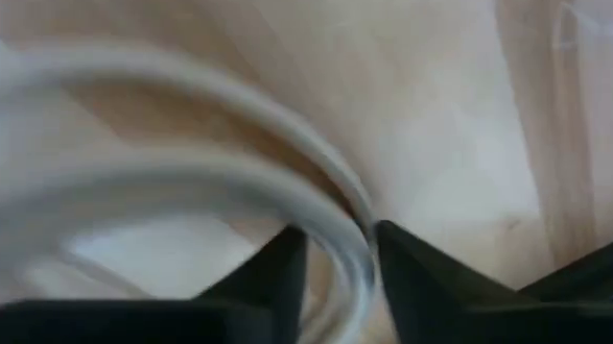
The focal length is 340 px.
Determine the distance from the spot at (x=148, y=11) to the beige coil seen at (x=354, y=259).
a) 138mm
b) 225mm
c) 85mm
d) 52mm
c)

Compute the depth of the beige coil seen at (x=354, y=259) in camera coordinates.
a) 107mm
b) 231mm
a)

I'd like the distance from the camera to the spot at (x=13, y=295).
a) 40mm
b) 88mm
b)

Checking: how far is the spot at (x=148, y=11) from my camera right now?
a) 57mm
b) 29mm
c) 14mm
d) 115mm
a)

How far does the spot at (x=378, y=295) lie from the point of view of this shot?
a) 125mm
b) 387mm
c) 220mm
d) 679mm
a)

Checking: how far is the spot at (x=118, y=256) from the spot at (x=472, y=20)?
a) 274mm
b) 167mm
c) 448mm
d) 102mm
d)

